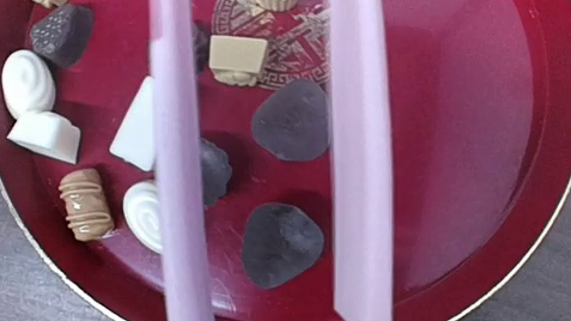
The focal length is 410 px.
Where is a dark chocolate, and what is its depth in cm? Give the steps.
Location: (283, 247)
Edge pixels: (243, 264), (311, 219)
Size in pixels = √((311 - 243)² + (264 - 219)²) = 82 px
Physical size ≈ 3.2 cm
Distance from the camera = focal length · physical size / size in pixels = 410 · 3.2 / 82 = 16.0 cm
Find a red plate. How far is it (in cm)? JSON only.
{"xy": [487, 59], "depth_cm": 17.6}
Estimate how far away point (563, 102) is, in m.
0.164
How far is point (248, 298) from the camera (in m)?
0.178
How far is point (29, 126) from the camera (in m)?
0.153
